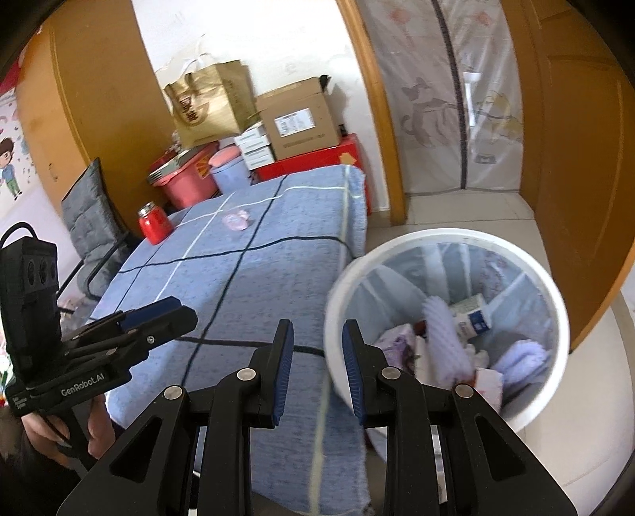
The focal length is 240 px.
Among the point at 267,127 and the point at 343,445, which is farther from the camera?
the point at 267,127

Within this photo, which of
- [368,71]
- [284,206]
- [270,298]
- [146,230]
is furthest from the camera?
[368,71]

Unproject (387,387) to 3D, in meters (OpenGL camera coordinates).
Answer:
(0.024, -0.040, -0.071)

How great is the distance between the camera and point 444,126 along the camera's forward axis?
972 mm

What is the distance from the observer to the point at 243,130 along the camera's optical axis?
2.599 ft

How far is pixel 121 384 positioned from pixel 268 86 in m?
1.086

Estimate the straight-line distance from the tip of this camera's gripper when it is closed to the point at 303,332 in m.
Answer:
0.102

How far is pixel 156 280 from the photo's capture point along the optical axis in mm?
400

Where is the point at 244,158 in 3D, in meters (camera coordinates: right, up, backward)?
(-0.283, 0.431, -0.875)

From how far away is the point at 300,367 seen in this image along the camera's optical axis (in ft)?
0.657

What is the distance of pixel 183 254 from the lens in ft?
1.435

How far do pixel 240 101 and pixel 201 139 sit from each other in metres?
0.217

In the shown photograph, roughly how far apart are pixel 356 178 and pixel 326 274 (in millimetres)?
276

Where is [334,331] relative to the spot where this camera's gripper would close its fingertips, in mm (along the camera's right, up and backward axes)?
(16, -22, -87)

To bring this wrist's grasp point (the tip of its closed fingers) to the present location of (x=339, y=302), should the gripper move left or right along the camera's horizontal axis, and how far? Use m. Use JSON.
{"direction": "right", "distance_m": 0.023}

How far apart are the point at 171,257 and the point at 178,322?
1.223 feet

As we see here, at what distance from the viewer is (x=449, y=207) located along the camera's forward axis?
114.0 centimetres

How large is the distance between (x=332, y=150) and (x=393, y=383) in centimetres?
86.1

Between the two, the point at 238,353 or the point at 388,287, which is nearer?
the point at 238,353

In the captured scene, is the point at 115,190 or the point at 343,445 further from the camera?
the point at 115,190

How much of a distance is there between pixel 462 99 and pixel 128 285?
59.02 inches

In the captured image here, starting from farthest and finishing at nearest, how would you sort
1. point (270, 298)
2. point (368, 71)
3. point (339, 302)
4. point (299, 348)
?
point (368, 71)
point (270, 298)
point (339, 302)
point (299, 348)

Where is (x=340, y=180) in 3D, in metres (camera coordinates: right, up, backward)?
(0.050, 0.175, -0.471)

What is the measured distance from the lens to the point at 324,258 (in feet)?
0.987

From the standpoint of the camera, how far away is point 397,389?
0.224ft

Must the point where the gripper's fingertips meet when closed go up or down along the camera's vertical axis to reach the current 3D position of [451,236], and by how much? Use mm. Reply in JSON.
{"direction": "up", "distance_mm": 73}

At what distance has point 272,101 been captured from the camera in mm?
696
